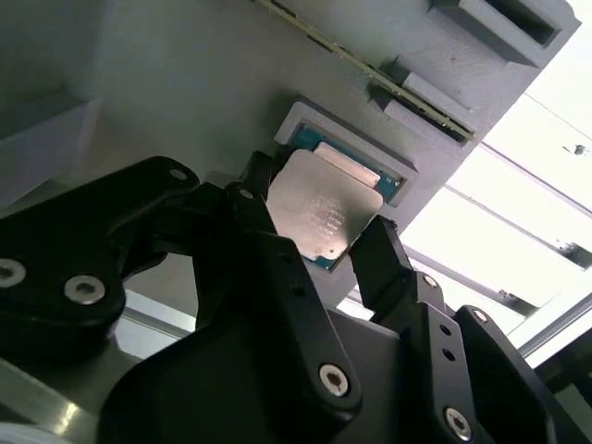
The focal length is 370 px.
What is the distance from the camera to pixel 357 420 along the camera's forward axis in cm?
6.3

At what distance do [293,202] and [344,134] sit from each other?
0.109ft

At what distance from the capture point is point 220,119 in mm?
148

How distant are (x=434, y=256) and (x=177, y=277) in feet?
0.437

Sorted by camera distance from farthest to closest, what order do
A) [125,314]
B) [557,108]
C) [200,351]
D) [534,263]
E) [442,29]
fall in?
[125,314], [534,263], [557,108], [442,29], [200,351]

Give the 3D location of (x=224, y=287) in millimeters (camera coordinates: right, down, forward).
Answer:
(-18, 17, 93)

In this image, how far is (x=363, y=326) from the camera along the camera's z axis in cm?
8.8

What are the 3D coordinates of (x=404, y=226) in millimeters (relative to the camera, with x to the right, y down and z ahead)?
(51, 3, 171)

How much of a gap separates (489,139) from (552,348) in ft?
0.474

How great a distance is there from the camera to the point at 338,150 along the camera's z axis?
14.2 centimetres

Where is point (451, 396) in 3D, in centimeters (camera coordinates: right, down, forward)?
(3.1, 3.4, 7.1)

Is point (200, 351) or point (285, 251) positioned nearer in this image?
point (200, 351)

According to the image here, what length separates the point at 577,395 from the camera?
4.483 ft

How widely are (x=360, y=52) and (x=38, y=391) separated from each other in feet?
0.439

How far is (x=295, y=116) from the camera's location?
0.442 ft

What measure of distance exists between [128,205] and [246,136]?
3.00 inches

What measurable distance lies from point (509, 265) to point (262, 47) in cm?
16.1

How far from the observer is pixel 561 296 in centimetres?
19.8

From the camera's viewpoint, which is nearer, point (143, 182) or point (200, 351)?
point (200, 351)

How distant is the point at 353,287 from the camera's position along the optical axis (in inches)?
7.50

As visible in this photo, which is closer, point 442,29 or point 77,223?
point 77,223

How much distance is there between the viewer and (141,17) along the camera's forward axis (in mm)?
130

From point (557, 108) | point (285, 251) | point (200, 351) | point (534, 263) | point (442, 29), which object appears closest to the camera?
point (200, 351)
